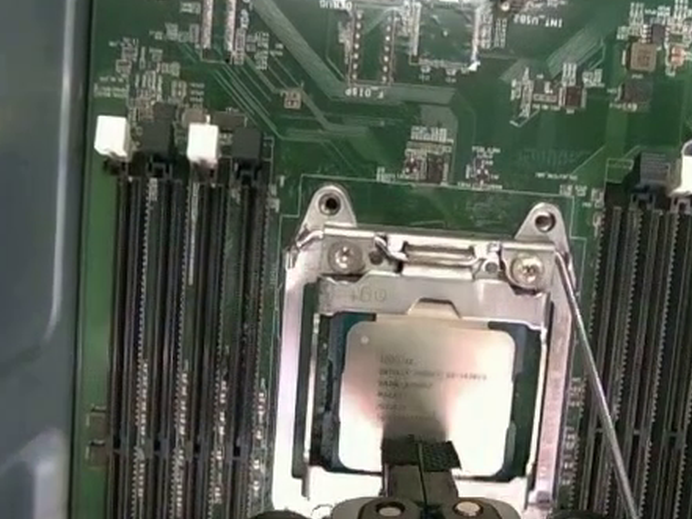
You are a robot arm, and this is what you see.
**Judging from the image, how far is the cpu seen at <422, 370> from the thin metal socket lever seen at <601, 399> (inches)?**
2.0in

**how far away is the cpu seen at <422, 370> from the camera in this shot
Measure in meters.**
0.159m

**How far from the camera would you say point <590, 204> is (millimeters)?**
161mm

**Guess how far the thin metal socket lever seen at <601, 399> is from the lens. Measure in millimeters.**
166mm

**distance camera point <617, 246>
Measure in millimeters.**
160mm

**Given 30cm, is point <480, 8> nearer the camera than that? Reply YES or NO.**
YES

